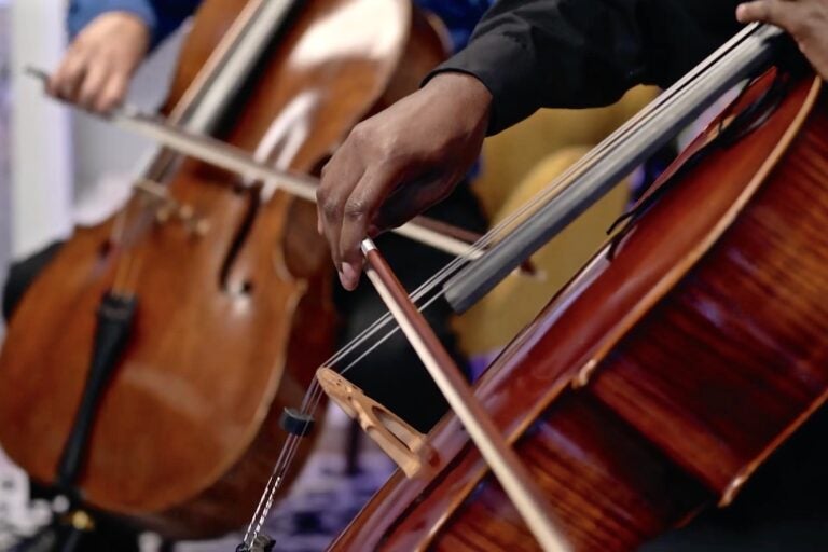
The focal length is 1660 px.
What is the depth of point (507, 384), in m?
0.965
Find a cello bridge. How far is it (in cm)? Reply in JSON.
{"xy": [380, 425], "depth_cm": 99.0}
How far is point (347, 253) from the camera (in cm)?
98.2
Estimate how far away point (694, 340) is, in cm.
94.5
